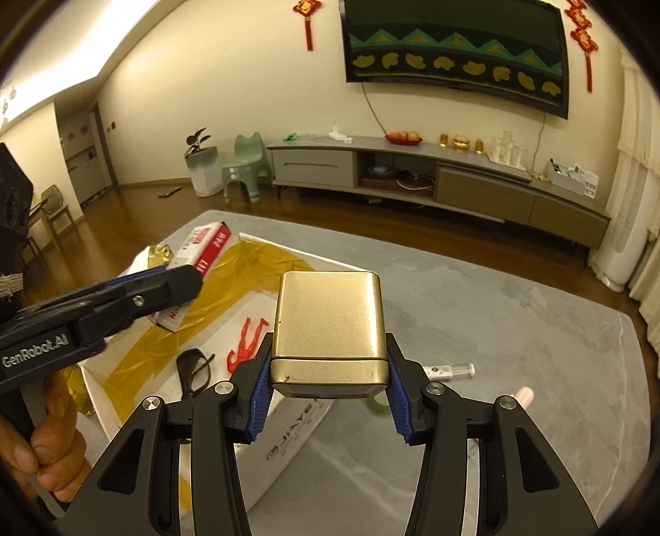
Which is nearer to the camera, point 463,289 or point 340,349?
point 340,349

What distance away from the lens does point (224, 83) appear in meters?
1.67

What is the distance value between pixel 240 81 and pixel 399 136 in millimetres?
1438

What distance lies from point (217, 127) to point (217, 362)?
2.45 metres

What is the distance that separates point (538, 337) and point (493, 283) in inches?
5.49

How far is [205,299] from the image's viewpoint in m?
0.34

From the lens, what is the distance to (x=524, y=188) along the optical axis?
38.43 inches

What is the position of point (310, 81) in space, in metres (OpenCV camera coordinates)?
(-0.113, -1.373, 1.437)

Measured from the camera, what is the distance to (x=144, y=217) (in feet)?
6.77

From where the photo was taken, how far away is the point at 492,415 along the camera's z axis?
0.198 feet

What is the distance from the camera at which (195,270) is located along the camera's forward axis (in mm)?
121

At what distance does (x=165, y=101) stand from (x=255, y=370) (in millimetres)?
3381

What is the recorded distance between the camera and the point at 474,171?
1.10m

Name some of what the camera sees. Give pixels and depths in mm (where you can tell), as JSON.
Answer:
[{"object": "small clear vial", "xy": [448, 370]}, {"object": "pink tube", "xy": [524, 396], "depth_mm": 202}, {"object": "grey table", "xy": [516, 313], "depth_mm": 343}, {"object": "gold tin", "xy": [330, 326], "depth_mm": 98}]

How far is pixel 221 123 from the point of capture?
195.4cm

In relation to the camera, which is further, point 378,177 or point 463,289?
point 378,177

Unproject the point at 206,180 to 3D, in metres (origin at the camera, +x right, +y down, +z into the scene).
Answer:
(-1.115, -0.859, 2.073)

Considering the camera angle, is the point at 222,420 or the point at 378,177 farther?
the point at 378,177
